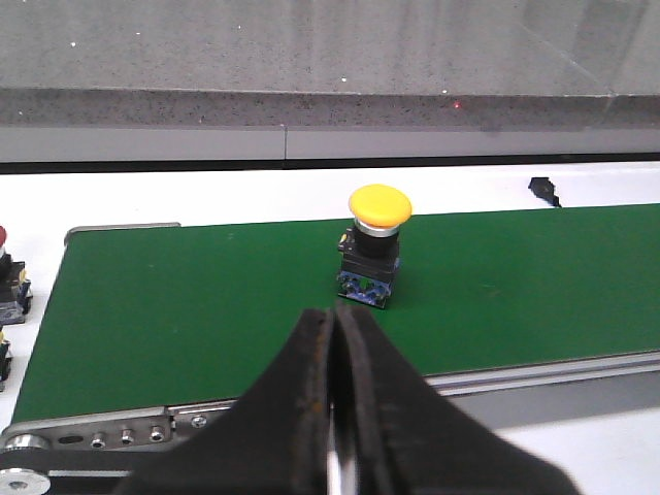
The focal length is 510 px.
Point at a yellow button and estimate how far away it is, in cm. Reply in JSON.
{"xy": [378, 205], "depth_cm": 31.1}
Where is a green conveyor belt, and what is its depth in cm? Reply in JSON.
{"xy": [163, 315], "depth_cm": 32.1}
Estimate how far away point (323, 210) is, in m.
0.535
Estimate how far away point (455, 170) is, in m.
0.620
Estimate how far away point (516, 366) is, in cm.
31.4
